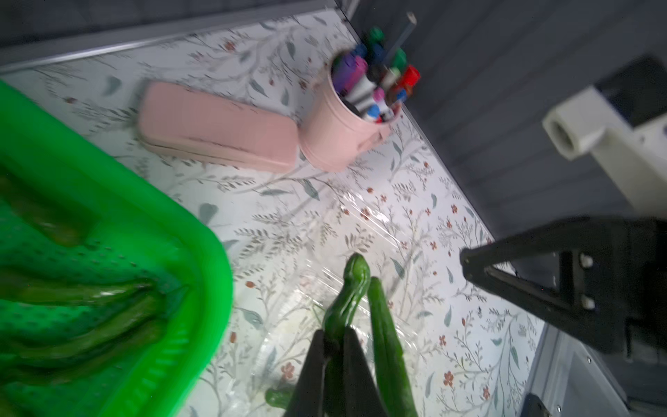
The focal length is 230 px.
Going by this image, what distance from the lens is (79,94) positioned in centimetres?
24.1

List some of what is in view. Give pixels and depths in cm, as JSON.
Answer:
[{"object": "small green pepper", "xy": [346, 296], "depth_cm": 10.4}]

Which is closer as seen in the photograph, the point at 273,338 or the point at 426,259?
the point at 273,338

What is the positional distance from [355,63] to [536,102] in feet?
1.091

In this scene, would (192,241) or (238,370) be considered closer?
(192,241)

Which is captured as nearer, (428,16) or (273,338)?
(273,338)

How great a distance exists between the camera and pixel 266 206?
0.956 feet

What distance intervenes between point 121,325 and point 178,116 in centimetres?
18.8

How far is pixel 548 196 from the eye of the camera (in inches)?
16.39

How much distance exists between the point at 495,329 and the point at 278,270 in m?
0.382

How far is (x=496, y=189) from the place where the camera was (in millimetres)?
471

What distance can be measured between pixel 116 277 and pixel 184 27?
31.2 cm

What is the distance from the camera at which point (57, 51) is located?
249 millimetres

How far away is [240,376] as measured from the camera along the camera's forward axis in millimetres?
234

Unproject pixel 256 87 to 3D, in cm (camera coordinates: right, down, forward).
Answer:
(-10.8, -16.0, 33.1)

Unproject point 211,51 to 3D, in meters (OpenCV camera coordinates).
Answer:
(-0.165, -0.199, 0.316)

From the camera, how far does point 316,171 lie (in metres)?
0.335

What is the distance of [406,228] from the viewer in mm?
376
